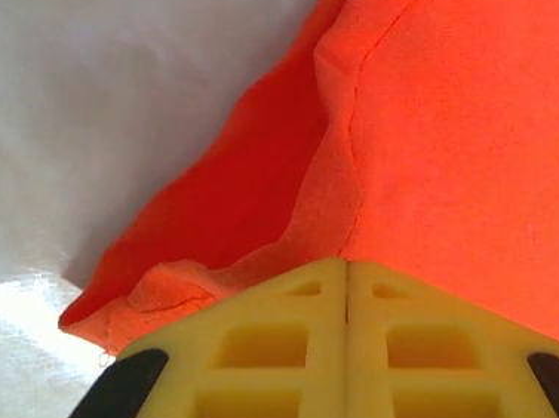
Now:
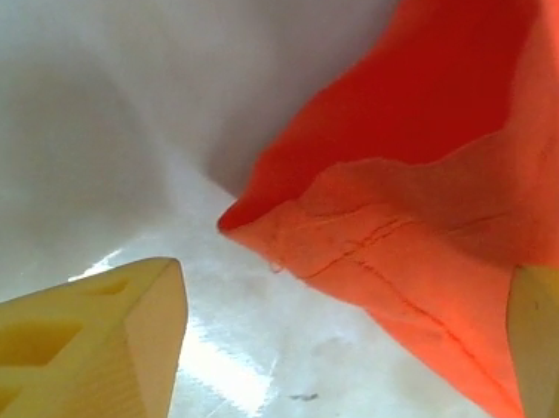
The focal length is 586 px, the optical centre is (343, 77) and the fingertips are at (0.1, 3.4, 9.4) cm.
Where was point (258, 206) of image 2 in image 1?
[93, 304]
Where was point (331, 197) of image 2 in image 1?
[154, 294]
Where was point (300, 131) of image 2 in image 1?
[136, 233]
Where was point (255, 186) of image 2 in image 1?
[95, 284]
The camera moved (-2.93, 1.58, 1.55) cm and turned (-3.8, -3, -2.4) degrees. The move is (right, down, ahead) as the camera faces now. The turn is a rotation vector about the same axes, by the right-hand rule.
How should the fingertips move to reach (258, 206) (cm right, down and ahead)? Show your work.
In image 1: (93, 304)
Lens distortion: small
Without the rotation = (93, 304) rotated by (3.8, 3, 2.4) degrees = (126, 247)
Shift in x = 126 - 258 = -132 px
Pixels from centre = 126 - 343 = -217 px
Depth = (focal length · move right - pixels from centre · move ahead) / shift = (586 · (-2.93) - (-217) · 1.55) / (-132) = (-1716.98 - (-336.35)) / (-132) = -1380.63 / (-132) = 10.5 cm
Right of the camera = (x - centre x) · depth / focal length = (258 - 343) · 10.5 / 586 = -1.5 cm
Down from the camera = (y - centre y) · depth / focal length = (206 - 77) · 10.5 / 586 = 2.3 cm
From the fingertips = (right, down, depth) - fingertips = (-1.5, 2.3, 10.5) - (0.1, 3.4, 9.4) = (-1.6, -1.1, 1.1) cm
Is that point where the fingertips would close? maybe
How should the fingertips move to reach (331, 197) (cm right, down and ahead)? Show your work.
In image 1: (154, 294)
Lens distortion: small
Without the rotation = (154, 294) rotated by (3.8, 3, 2.4) degrees = (183, 241)
Shift in x = 183 - 331 = -148 px
Pixels from centre = 183 - 343 = -160 px
Depth = (focal length · move right - pixels from centre · move ahead) / shift = (586 · (-2.93) - (-160) · 1.55) / (-148) = (-1716.98 - (-248)) / (-148) = -1468.98 / (-148) = 9.9 cm
Right of the camera = (x - centre x) · depth / focal length = (331 - 343) · 9.9 / 586 = -0.2 cm
Down from the camera = (y - centre y) · depth / focal length = (197 - 77) · 9.9 / 586 = 2.0 cm
From the fingertips = (right, down, depth) - fingertips = (-0.2, 2.0, 9.9) - (0.1, 3.4, 9.4) = (-0.3, -1.4, 0.5) cm
Is that point where the fingertips would close? maybe
